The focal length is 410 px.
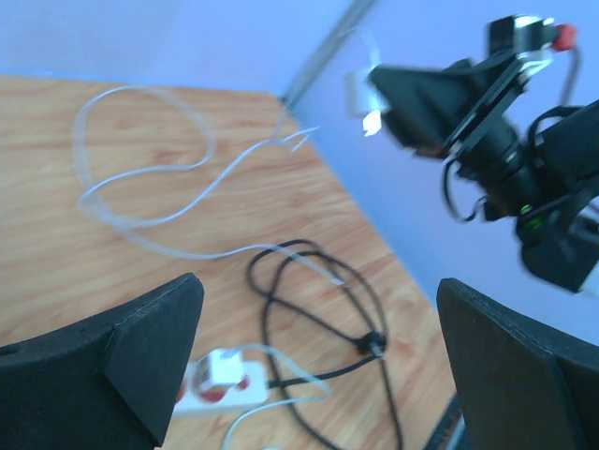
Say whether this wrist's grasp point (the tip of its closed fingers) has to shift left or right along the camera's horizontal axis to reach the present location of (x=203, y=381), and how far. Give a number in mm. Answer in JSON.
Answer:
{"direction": "left", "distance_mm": 99}

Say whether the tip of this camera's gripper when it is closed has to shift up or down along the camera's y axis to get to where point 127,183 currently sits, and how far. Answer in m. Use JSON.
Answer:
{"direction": "up", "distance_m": 0.074}

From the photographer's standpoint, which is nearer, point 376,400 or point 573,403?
point 573,403

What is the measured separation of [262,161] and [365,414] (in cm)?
45.2

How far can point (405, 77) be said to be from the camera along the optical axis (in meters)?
0.312

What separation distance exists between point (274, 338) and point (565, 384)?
0.479m

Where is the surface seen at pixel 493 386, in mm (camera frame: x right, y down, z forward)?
(48, 40, 96)

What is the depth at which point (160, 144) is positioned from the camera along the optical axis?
24.24 inches

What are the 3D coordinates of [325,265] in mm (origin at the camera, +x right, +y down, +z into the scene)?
(43, 67, 668)

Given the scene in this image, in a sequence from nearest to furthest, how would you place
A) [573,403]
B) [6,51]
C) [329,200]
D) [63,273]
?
[573,403] < [63,273] < [6,51] < [329,200]

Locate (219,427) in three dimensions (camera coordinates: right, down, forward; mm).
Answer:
(-83, 209, 420)

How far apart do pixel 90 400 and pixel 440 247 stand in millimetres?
836

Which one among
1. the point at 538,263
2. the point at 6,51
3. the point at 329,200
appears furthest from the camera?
the point at 329,200

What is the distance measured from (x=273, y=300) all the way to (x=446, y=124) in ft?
1.099

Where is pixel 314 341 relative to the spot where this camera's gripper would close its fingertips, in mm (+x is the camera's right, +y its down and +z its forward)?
(13, 142, 410)

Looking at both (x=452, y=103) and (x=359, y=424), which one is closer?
(x=452, y=103)

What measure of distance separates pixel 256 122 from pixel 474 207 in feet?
1.515

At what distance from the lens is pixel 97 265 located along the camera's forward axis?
1.474 feet

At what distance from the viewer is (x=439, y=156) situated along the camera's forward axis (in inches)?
13.34

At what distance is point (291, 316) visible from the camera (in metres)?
0.564

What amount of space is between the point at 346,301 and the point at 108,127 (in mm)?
436

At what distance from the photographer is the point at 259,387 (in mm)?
440

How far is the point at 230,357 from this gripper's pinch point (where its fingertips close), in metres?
0.283

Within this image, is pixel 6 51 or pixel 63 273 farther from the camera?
pixel 6 51

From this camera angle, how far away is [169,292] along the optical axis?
12.0cm

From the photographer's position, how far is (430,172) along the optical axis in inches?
32.28

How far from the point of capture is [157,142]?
616 millimetres
